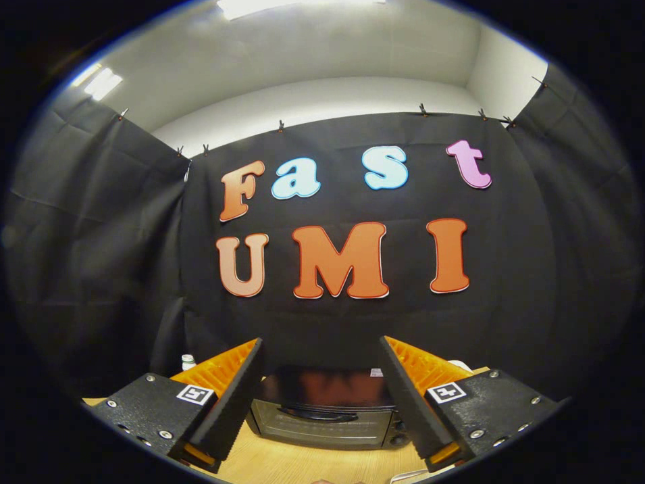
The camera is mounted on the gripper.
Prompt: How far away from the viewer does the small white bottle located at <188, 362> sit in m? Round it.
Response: 0.43

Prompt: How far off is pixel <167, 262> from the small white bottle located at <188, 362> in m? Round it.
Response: 0.70

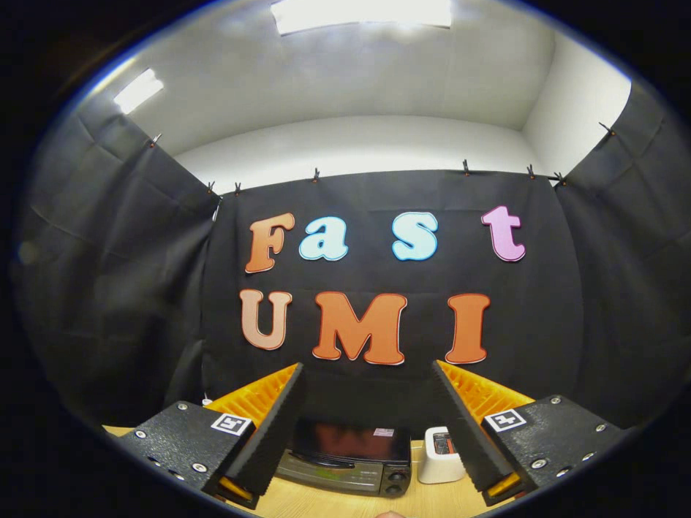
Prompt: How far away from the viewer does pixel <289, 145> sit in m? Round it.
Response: 2.81

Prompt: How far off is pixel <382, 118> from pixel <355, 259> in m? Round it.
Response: 2.94

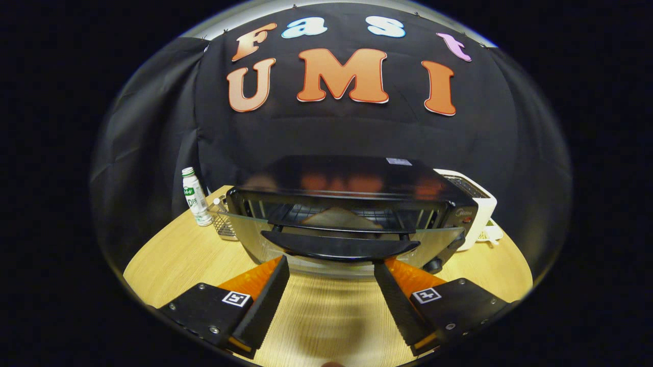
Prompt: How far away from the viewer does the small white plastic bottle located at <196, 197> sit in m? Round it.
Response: 0.32

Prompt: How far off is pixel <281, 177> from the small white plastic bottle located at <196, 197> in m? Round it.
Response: 0.30

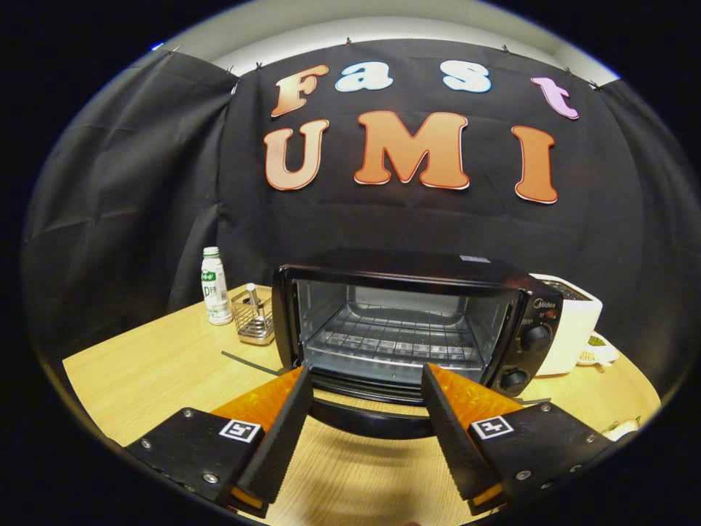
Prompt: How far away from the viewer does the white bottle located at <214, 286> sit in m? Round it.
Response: 0.43

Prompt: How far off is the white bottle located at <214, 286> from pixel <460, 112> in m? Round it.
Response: 0.86

